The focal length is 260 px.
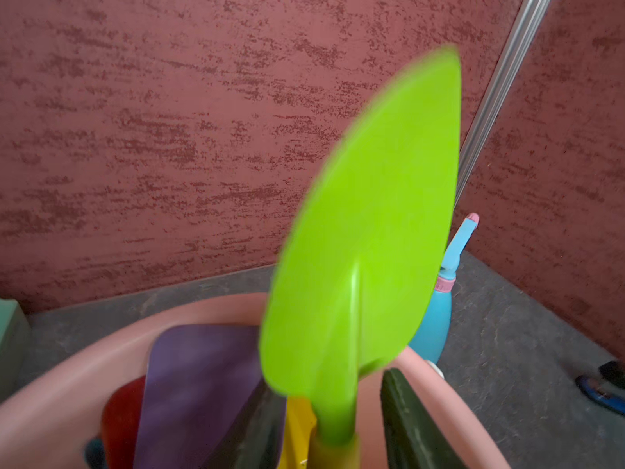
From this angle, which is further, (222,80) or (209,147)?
(209,147)

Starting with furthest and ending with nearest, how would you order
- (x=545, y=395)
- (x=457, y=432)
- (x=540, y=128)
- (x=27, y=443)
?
(x=540, y=128)
(x=545, y=395)
(x=457, y=432)
(x=27, y=443)

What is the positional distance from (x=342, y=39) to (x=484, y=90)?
1.340 feet

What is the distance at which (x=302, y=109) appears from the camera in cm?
39.0

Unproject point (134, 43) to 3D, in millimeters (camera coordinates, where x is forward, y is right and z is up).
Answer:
(274, -176, 178)

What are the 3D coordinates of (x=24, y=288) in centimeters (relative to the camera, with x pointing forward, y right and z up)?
(34.4, -34.5, -6.0)

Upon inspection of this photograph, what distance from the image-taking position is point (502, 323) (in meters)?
0.46

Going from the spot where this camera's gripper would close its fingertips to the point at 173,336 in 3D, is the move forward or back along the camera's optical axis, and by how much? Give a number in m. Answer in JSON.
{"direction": "forward", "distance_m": 0.046}

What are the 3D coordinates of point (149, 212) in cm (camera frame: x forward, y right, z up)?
(36.5, -21.4, 2.8)

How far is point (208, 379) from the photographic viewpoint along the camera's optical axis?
142mm

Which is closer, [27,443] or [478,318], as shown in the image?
[27,443]

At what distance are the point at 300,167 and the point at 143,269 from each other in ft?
0.90

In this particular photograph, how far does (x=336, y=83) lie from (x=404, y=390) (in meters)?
0.41

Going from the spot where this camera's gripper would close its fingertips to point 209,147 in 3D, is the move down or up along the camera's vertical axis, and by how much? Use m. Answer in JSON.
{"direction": "up", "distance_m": 0.158}

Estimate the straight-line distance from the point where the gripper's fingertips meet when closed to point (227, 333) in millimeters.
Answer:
79

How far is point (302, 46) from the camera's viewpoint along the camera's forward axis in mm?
346

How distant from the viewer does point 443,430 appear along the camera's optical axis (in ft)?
0.42

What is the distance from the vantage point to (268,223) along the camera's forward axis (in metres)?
0.47

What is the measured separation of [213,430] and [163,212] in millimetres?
306

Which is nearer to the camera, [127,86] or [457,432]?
[457,432]

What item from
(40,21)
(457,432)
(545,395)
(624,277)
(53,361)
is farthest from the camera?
(624,277)

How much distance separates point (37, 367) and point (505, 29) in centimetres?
88.0

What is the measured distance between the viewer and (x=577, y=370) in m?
0.40

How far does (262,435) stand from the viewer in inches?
2.85

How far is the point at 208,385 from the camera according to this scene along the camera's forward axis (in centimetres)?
14.2

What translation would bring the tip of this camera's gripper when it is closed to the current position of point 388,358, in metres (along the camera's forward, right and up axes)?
(0.005, 0.022, 0.005)
